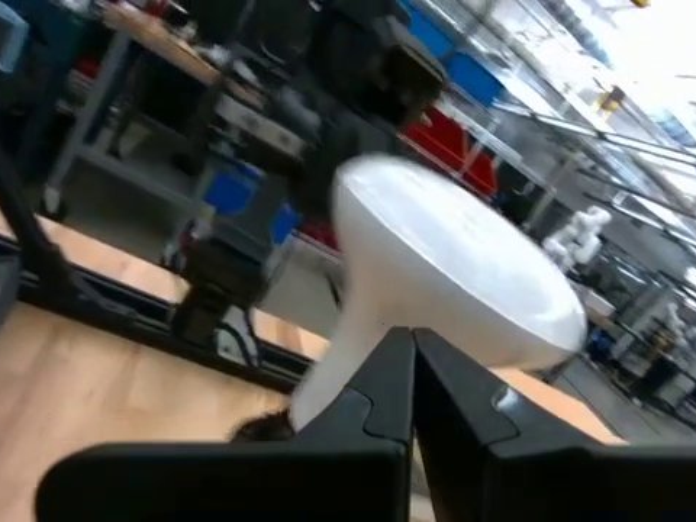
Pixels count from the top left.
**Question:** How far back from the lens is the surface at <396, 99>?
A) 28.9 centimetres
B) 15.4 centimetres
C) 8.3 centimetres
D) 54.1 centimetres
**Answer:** A)

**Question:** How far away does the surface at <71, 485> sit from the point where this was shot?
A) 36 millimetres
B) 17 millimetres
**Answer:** A)

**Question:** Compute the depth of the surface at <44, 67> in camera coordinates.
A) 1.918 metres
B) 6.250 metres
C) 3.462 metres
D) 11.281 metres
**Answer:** A)

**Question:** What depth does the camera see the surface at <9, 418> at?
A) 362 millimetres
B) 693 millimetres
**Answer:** A)

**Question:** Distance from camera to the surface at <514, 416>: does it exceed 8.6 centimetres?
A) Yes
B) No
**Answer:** B)

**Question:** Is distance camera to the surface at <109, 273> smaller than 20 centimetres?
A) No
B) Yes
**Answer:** A)

